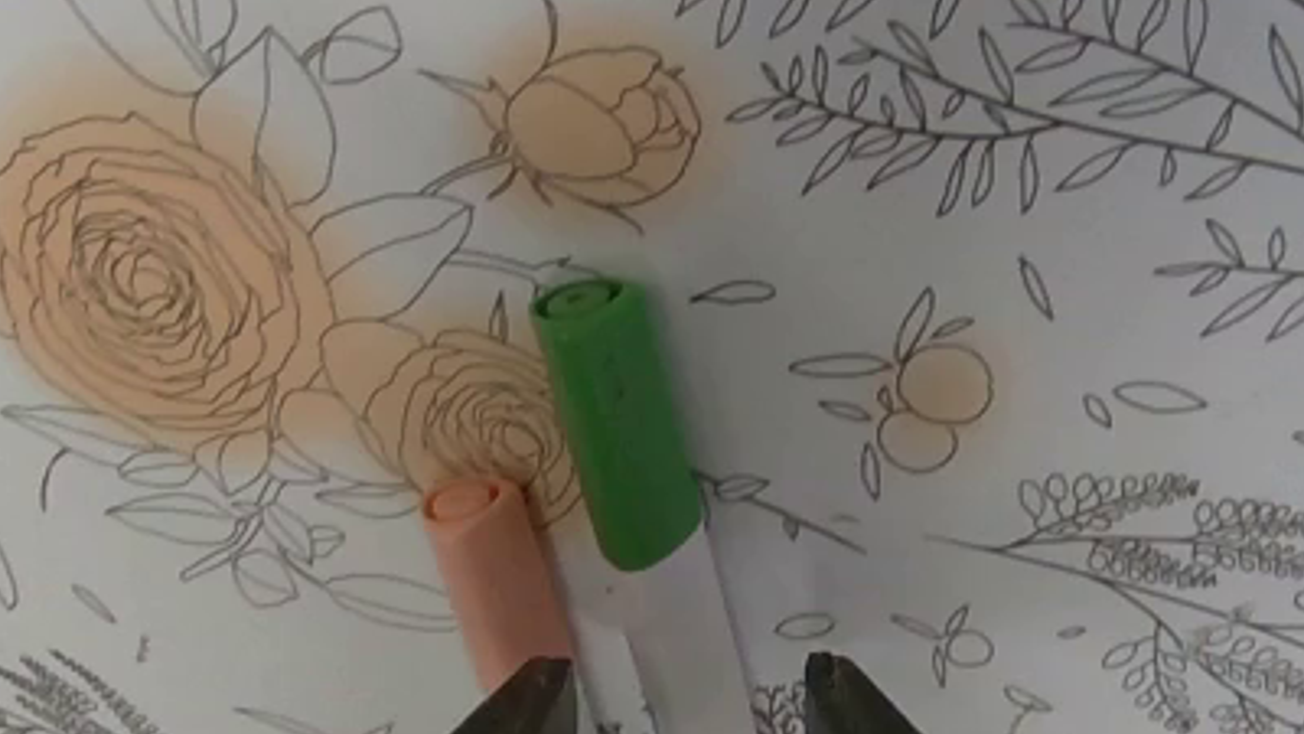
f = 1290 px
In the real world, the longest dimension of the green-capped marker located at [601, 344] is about 3.2 cm.
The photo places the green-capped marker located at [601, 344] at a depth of 13.1 cm.
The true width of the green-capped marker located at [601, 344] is 1.2 cm.
